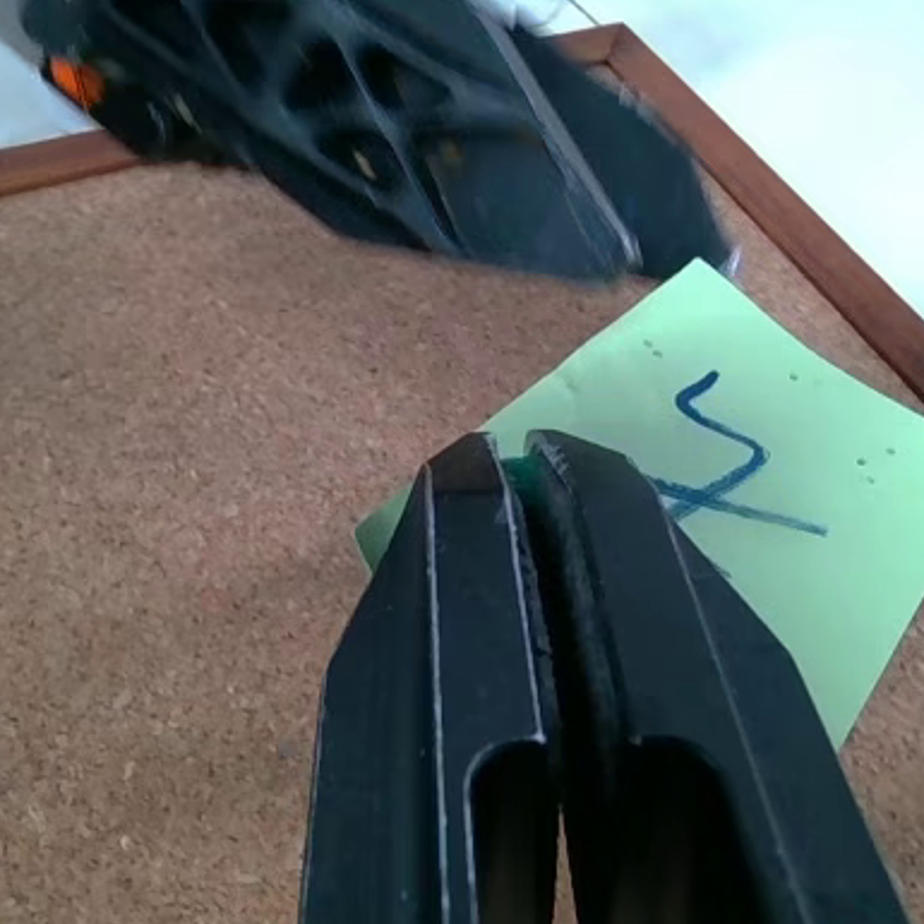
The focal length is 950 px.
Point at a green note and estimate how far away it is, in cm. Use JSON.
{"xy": [829, 498], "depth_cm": 12.0}
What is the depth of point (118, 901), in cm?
15.3
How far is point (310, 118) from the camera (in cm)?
12.0
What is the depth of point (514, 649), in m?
0.064
